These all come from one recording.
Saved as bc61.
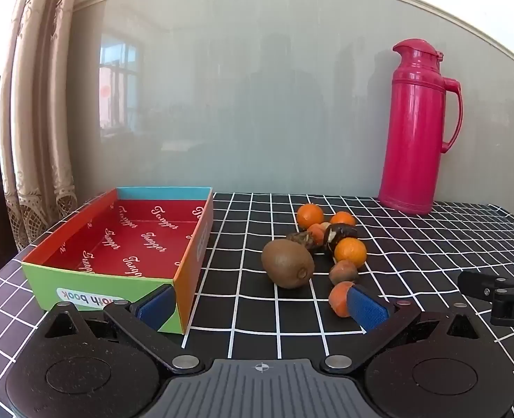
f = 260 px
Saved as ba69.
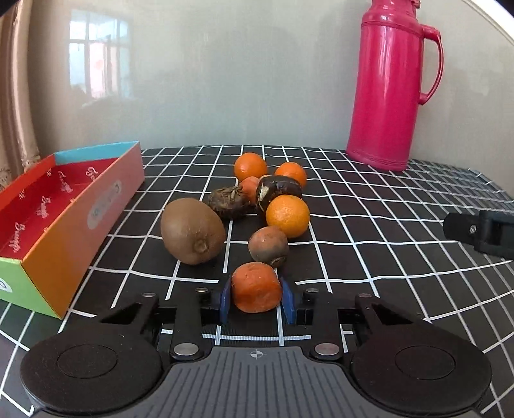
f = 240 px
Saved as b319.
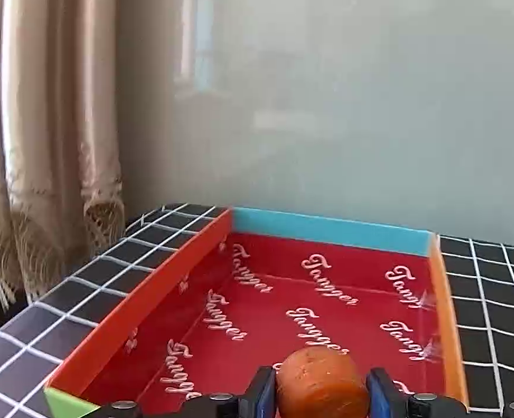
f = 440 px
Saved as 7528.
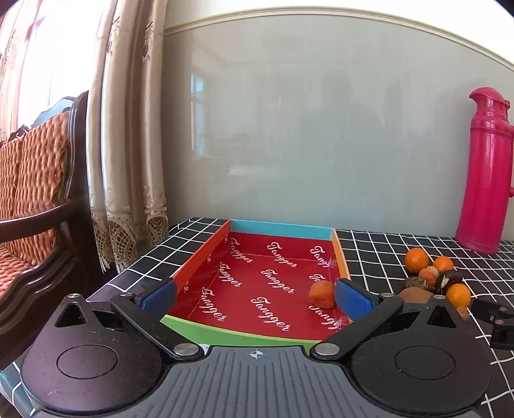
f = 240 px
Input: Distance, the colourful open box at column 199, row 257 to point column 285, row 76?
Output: 46.0cm.
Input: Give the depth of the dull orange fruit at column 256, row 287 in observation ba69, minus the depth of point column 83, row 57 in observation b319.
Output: -38.9cm.
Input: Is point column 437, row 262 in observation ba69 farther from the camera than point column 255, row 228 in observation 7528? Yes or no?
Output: No.
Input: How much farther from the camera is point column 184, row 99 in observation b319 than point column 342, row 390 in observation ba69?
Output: 55.1cm.
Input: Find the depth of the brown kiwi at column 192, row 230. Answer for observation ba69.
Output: 16.3cm.
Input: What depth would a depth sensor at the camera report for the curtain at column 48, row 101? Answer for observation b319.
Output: 52.5cm.
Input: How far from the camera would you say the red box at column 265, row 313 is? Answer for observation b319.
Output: 31.7cm.
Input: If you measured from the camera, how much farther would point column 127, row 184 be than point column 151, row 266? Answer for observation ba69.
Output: 7.5cm.
